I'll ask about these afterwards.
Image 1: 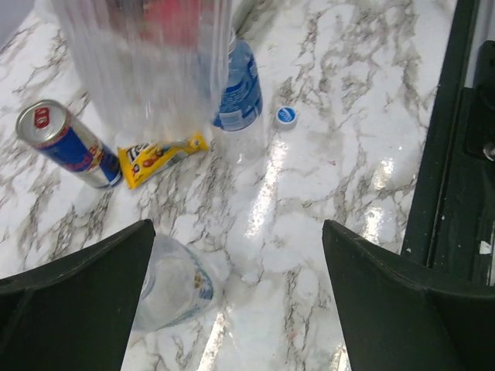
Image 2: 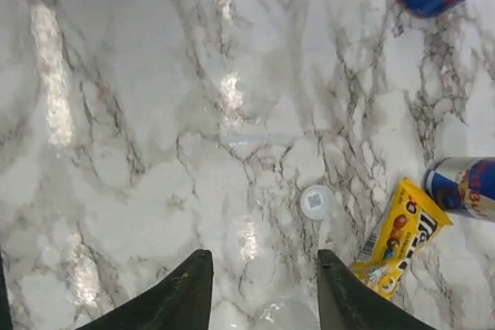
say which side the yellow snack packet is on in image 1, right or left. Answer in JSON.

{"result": "left"}

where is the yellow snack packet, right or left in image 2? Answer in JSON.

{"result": "right"}

